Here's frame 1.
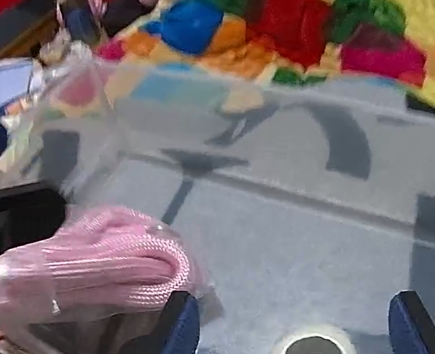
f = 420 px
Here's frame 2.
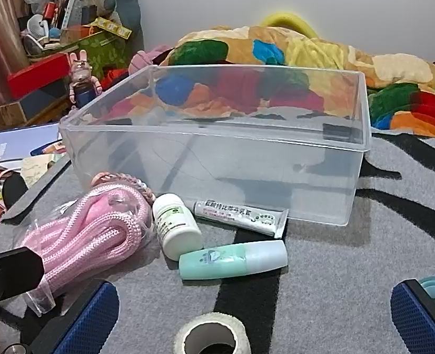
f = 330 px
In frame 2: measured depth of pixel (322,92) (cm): 32.6
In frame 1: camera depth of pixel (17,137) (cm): 21.9
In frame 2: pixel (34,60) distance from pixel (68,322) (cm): 208.7
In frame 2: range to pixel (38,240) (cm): 22.1
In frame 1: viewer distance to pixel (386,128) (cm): 18.3
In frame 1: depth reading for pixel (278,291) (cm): 20.5
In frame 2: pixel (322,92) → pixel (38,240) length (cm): 30.4
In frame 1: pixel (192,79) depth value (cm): 22.2
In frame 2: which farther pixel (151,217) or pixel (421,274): pixel (151,217)
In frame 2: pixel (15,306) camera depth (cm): 20.1
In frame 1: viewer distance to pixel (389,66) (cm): 58.1
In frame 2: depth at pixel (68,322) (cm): 8.1
